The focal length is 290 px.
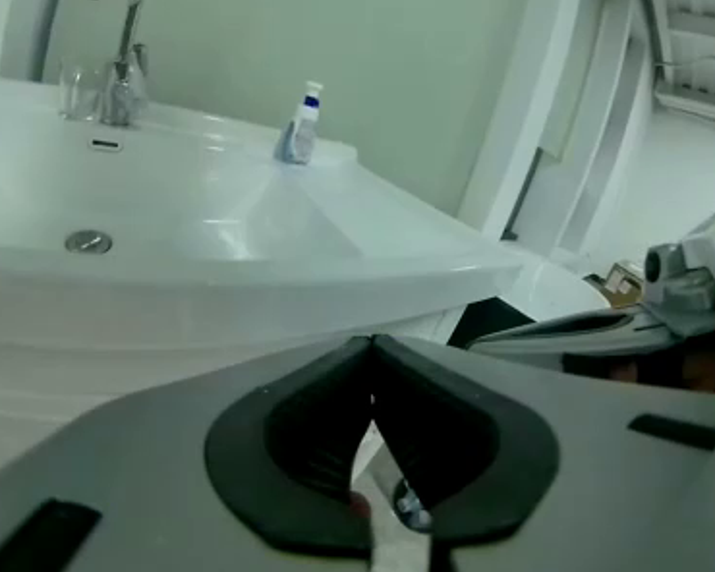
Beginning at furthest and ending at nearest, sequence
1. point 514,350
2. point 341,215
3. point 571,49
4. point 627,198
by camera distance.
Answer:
1. point 627,198
2. point 571,49
3. point 341,215
4. point 514,350

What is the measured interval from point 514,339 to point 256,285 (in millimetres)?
139

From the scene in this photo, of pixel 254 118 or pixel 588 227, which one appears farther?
pixel 588 227

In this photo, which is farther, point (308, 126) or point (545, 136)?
point (545, 136)

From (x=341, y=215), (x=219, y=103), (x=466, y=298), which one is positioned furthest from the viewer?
(x=219, y=103)

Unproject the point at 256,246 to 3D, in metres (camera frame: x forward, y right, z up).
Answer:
(0.445, -0.159, 0.058)

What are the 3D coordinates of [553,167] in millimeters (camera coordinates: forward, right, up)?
(1713, 1420, 778)

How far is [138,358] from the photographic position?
0.628 ft

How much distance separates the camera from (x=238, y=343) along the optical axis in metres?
0.18

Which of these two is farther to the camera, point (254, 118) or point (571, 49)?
point (571, 49)

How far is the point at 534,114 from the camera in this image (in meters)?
1.00

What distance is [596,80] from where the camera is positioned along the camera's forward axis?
51.72 inches

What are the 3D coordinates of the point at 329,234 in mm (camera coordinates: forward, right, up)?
(342, -34, 60)

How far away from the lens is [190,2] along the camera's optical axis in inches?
15.32

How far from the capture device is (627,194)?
8.018 feet

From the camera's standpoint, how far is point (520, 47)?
2.925ft

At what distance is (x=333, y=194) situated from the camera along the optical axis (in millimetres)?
437

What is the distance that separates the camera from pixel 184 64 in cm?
47.6

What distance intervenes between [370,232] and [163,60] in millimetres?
622

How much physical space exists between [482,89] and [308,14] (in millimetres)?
801

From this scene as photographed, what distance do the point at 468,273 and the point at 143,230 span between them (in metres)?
0.45

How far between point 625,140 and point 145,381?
3.25 meters

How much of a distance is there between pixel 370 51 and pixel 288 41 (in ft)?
0.83
